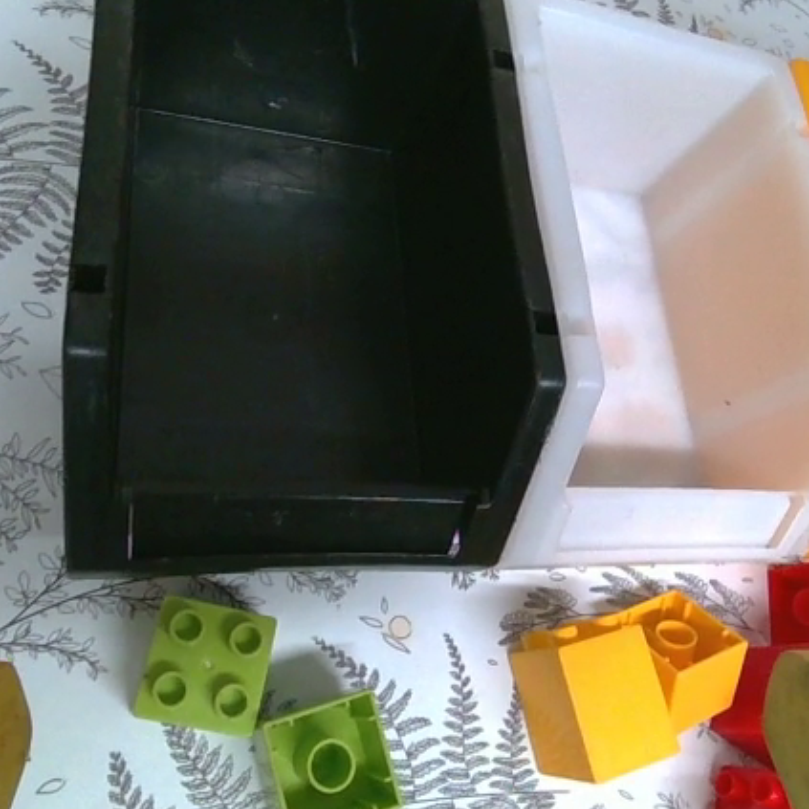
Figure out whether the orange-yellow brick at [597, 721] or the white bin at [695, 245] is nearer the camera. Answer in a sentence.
Weighing the white bin at [695, 245] against the orange-yellow brick at [597, 721] for camera distance, the nearer is the orange-yellow brick.
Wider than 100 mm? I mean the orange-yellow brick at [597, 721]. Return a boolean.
False
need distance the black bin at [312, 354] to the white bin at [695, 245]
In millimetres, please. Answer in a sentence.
The straight-line distance between the black bin at [312, 354] and the white bin at [695, 245] is 176 mm.
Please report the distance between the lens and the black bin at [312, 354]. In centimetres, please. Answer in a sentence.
The black bin at [312, 354] lies at roughly 26 cm from the camera.
